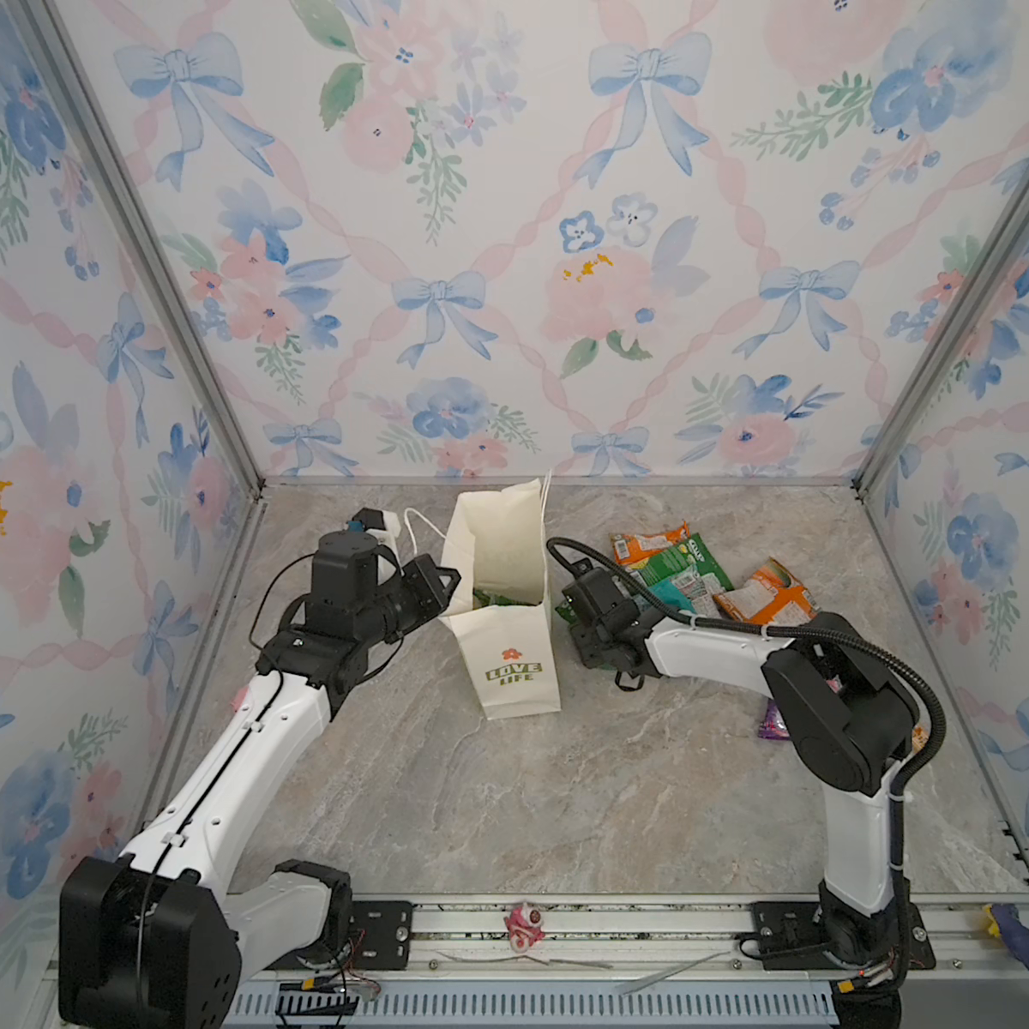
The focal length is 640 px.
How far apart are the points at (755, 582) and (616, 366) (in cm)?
42.4
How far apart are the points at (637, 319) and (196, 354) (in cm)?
70.4
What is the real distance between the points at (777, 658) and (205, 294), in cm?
94.9
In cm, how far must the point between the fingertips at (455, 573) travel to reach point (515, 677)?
16.6
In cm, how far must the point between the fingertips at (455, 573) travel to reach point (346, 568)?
23.3
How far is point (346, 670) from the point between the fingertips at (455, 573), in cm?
25.4
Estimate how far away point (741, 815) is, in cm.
84.7
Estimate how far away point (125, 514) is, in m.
0.876
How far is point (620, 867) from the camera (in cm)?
80.7
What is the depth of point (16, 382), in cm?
67.2
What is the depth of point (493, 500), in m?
0.870
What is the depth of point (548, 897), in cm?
79.2
